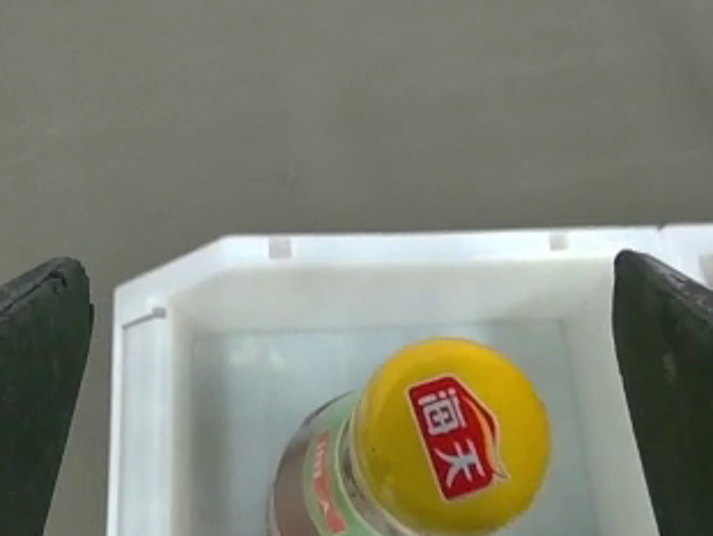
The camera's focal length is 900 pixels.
Prompt: Compute the depth of the spot at (164, 346) in camera coordinates.
Response: The distance between the camera and the spot at (164, 346) comes out to 301 millimeters.

Prompt: Can you tell how far the white tray @ (134, 507) is from the camera?
Response: The camera sees the white tray @ (134, 507) at a depth of 289 millimeters.

Prompt: Could you check if the spot at (603, 5) is closer to the camera than 300 millimeters?
Response: nope

Prompt: Straight-line distance, the spot at (638, 272) to the spot at (603, 5)?
Response: distance from the spot at (638, 272) to the spot at (603, 5) is roughly 313 millimeters

Prompt: What depth would a depth sensor at the camera report for the yellow-capped bottle @ (433, 495)?
Response: As far as I can tell, the yellow-capped bottle @ (433, 495) is 147 millimeters from the camera.

Prompt: Depth estimate for the spot at (451, 355), please.
Response: The range from the camera to the spot at (451, 355) is 155 millimeters.

Prompt: So how far away from us is the spot at (95, 171) in this picture?
Response: In this image, the depth of the spot at (95, 171) is roughly 362 millimeters.

